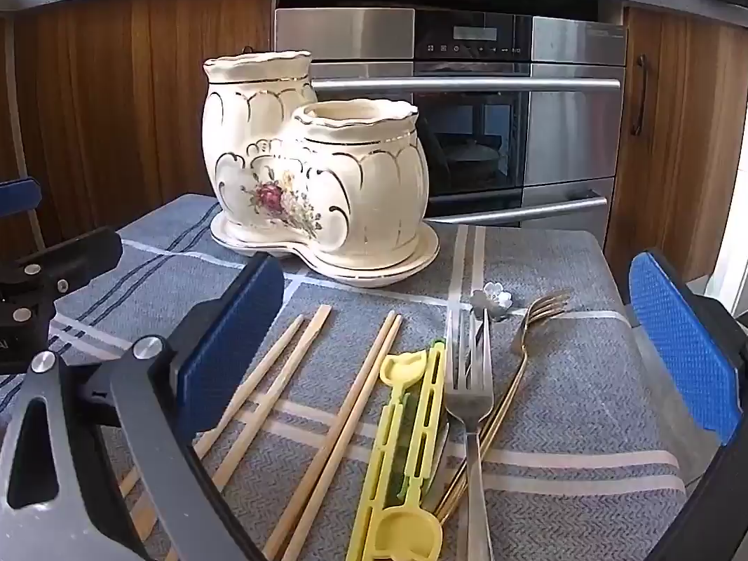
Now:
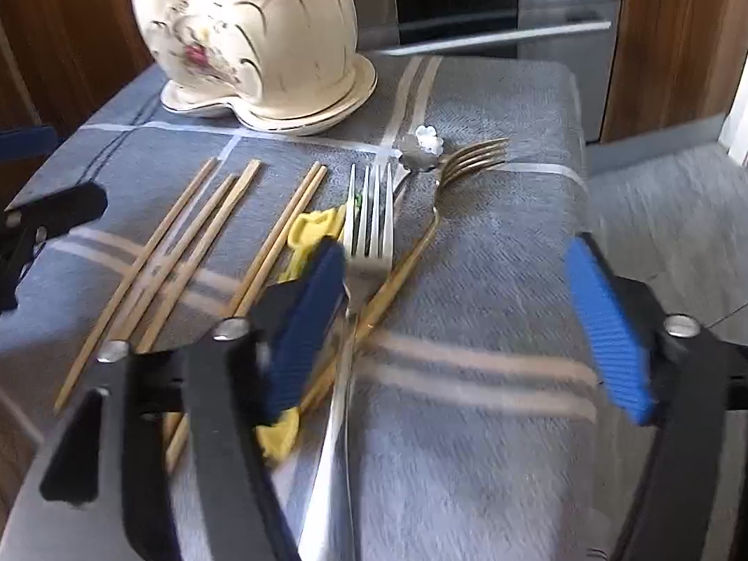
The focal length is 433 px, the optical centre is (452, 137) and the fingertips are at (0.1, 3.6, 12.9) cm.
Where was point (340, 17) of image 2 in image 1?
[422, 181]
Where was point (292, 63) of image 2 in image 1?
[378, 218]
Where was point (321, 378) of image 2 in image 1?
[450, 493]
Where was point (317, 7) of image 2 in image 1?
[407, 169]
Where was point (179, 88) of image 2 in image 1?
[235, 224]
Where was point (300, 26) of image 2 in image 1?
[392, 184]
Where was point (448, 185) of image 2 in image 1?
[527, 330]
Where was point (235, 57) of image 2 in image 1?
[325, 204]
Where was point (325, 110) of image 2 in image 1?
[397, 265]
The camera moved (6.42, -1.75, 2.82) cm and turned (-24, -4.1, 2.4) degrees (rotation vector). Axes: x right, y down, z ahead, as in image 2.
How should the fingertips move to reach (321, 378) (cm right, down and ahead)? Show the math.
In image 1: (450, 493)
Lens distortion: too large to triangulate
Estimated depth ≈ 14.3 cm
Right of the camera ≈ -5.1 cm
Down from the camera ≈ 9.3 cm
Offset = (right, down, depth) - fingertips = (-5.1, 9.3, 14.3) - (0.1, 3.6, 12.9) = (-5.2, 5.7, 1.4) cm
If I closed now, would that point be between the fingertips? no
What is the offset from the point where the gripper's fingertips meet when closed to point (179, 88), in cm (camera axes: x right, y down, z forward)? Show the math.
In image 1: (235, 224)
Lens distortion: too large to triangulate
Estimated depth ≈ 27.8 cm
Right of the camera ≈ -20.6 cm
Down from the camera ≈ -3.7 cm
Offset = (right, down, depth) - fingertips = (-20.6, -3.7, 27.8) - (0.1, 3.6, 12.9) = (-20.7, -7.3, 14.9) cm
If I closed now, would that point be between the fingertips? no
